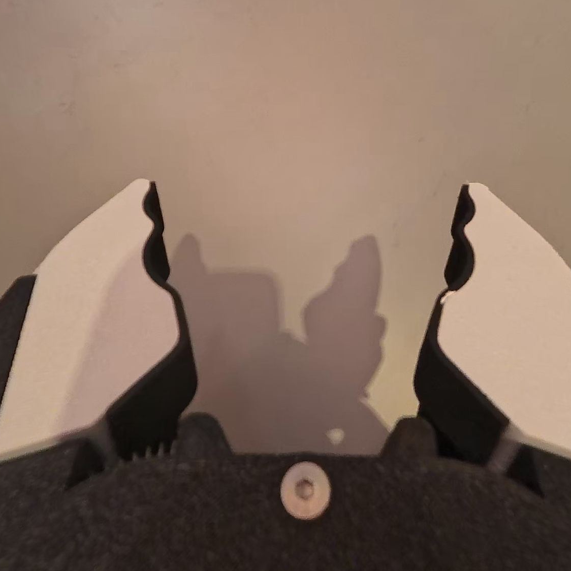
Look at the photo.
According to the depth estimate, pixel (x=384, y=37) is 266 mm from the camera.
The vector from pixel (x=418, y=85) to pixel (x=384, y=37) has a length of 47 mm.
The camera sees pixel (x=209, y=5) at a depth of 283 mm.
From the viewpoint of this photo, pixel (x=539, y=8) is 257 mm away.
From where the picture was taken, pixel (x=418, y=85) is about 259 mm away.
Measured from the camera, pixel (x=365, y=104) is 261 mm away.
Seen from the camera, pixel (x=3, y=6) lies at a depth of 300 mm.
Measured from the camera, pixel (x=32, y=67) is 290 mm away.
